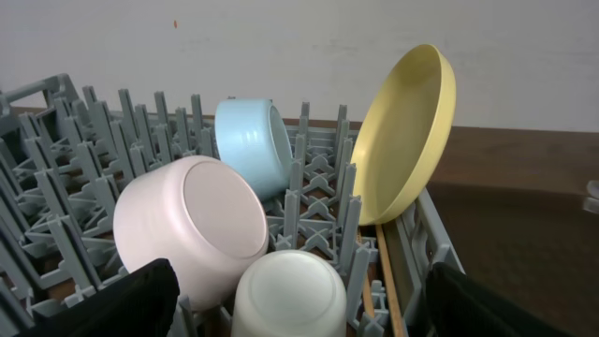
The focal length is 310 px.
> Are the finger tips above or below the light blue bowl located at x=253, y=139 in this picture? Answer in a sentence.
The finger tips appear below the light blue bowl located at x=253, y=139 in the picture.
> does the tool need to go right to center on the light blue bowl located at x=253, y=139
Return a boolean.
False
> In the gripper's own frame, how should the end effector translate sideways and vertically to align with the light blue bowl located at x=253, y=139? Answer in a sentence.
Shift 45 mm left and 28 mm down.
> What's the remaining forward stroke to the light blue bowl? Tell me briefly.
Close to 198 mm.
